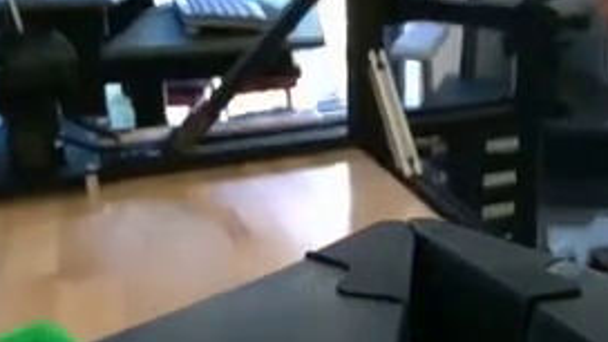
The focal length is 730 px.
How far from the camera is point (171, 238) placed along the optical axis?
597 mm

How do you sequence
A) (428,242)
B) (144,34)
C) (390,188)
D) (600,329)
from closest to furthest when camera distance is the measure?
(600,329), (428,242), (390,188), (144,34)

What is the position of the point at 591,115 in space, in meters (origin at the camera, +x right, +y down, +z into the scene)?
(0.500, -0.098, 1.229)

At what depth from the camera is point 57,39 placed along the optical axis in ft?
2.32

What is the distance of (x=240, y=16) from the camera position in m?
0.99

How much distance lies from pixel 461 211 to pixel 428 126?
0.17 metres

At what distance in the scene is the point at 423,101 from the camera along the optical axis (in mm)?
807

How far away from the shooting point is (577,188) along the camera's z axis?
4.081 ft

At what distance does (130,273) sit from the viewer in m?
0.55

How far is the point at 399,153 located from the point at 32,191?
0.35 metres

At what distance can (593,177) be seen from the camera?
123.4 centimetres

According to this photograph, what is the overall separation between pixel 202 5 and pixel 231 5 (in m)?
0.04

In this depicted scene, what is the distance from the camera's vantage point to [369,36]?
73.8cm

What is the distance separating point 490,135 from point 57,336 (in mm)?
549

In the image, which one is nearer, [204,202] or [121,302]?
[121,302]

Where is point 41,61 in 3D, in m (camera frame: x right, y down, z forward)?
(-0.245, -0.103, 0.684)

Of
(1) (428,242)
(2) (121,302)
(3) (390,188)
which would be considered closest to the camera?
(1) (428,242)

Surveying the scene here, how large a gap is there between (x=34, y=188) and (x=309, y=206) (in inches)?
10.51

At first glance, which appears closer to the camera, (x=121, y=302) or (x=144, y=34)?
(x=121, y=302)

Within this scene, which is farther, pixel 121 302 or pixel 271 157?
pixel 271 157

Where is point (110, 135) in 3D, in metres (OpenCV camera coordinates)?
(-0.199, -0.038, 0.759)

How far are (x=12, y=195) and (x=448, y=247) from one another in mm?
674

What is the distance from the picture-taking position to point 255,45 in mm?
691
